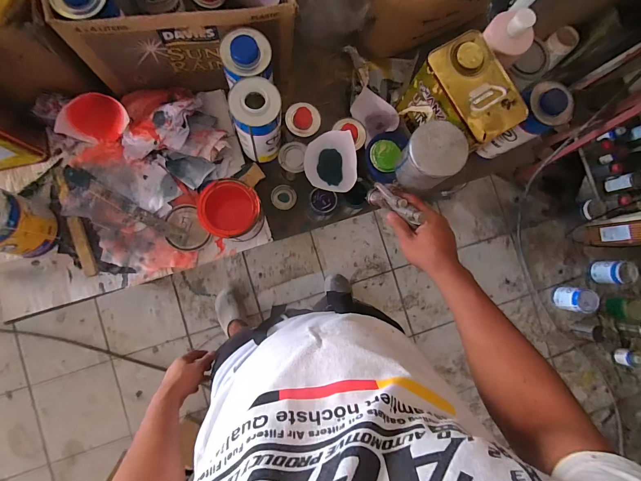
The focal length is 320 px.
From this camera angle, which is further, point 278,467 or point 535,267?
point 535,267

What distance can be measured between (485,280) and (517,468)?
1.40m

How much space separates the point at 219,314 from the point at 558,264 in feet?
5.07

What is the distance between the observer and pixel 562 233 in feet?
4.95

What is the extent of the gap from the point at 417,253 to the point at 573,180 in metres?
1.45

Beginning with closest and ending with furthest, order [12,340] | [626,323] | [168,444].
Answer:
1. [168,444]
2. [12,340]
3. [626,323]

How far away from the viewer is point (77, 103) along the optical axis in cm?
59.7

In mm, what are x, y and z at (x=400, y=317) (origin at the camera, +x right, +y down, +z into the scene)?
(356, 341, 1424)

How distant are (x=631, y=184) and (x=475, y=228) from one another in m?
0.62

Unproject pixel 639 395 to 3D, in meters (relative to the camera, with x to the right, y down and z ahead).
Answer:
(1.504, 0.731, 1.513)

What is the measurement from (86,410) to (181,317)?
0.45 metres

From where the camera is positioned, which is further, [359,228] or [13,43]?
[359,228]

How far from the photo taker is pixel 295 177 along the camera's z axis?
27.44 inches

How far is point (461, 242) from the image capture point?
146.1 centimetres

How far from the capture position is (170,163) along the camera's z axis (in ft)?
2.15

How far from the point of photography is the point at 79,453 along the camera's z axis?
1160 millimetres

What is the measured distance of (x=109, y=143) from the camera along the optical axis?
0.66 m

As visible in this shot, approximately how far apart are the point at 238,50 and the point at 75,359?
1286 millimetres

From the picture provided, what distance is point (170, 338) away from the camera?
125.9 centimetres

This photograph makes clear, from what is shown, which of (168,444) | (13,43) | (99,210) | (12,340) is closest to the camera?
(168,444)

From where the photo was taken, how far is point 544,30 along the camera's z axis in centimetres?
121.9

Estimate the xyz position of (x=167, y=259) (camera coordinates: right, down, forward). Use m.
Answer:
(-0.307, 0.038, 0.642)

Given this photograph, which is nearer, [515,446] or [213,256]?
[515,446]
